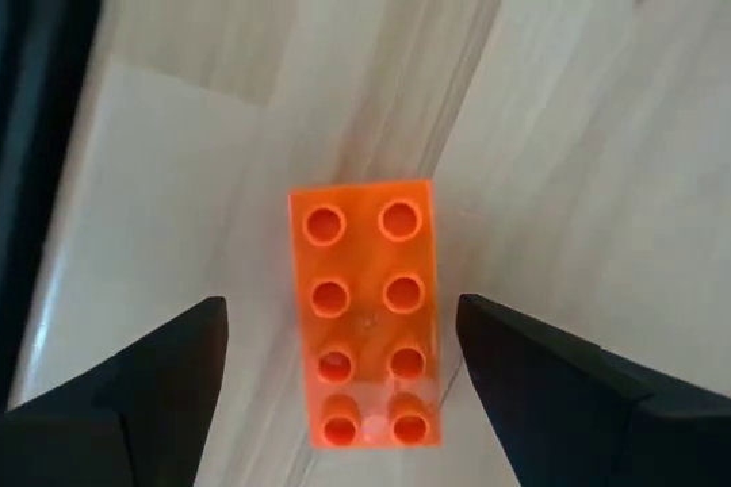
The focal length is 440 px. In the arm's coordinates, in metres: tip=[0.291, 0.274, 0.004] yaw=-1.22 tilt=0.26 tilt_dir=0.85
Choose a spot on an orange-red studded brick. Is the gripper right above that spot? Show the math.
Orange-red studded brick: pixel (364, 314)
Where the gripper would land: (348, 314)
Error right in the image ≈ 0.004 m
Error up in the image ≈ 0.004 m
Image right, in the arm's axes = (cos(yaw), sin(yaw)) = (cos(-1.22), sin(-1.22)) = (0.344, -0.939)
Image up, in the arm's axes = (-sin(yaw), cos(yaw)) = (0.939, 0.344)
Move = error right * image right + error up * image up = 0.004 * (0.344, -0.939) + 0.004 * (0.939, 0.344) = (0.005, -0.002) m
New position = tip + move = (0.291, 0.274) + (0.005, -0.002) = (0.296, 0.272) m
Distance to move = sqrt(0.005^2 + (-0.002)^2) = 0.005 m
Lined up (within 0.02 m)? 0.005 < 0.02, so yes
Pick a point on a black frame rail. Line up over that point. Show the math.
Black frame rail: pixel (3, 203)
Where the gripper would land: (348, 314)
Error right in the image ≈ -0.098 m
Error up in the image ≈ 0.027 m
Image right, in the arm's axes = (cos(yaw), sin(yaw)) = (cos(-1.22), sin(-1.22)) = (0.344, -0.939)
Image up, in the arm's axes = (-sin(yaw), cos(yaw)) = (0.939, 0.344)
Move = error right * image right + error up * image up = -0.098 * (0.344, -0.939) + 0.027 * (0.939, 0.344) = (-0.008, 0.101) m
New position = tip + move = (0.291, 0.274) + (-0.008, 0.101) = (0.283, 0.375) m
Distance to move = sqrt((-0.008)^2 + 0.101^2) = 0.101 m
Lined up to begin with (within 0.02 m)? 0.101 >= 0.02, so no
